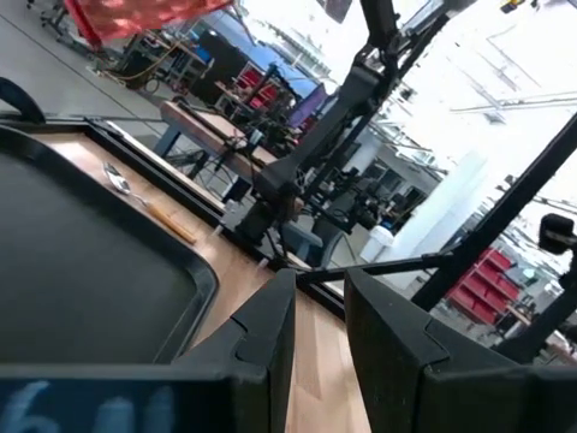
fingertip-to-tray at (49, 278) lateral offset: Left by 9.1 in
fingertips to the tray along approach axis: 8.7 in
